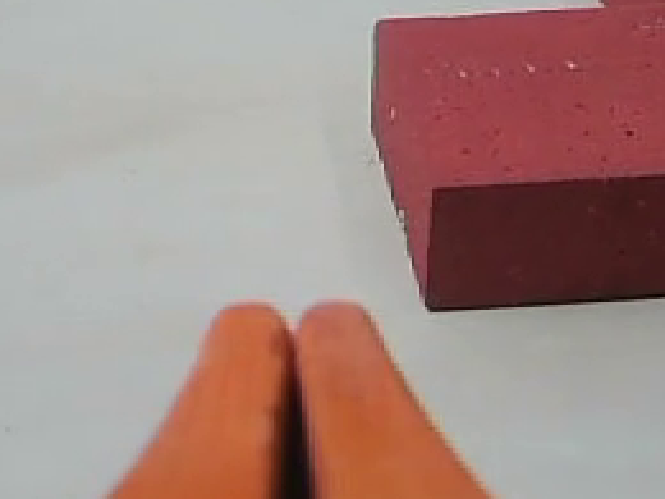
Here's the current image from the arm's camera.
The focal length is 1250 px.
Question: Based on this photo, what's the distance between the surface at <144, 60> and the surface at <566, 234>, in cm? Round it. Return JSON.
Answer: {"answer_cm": 24}

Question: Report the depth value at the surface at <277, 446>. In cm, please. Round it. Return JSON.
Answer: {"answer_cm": 9}

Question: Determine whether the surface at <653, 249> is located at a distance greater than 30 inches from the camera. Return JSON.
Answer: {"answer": false}

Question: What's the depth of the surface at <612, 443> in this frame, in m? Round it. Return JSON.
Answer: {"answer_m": 0.39}

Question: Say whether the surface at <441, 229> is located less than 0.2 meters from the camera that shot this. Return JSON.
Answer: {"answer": false}

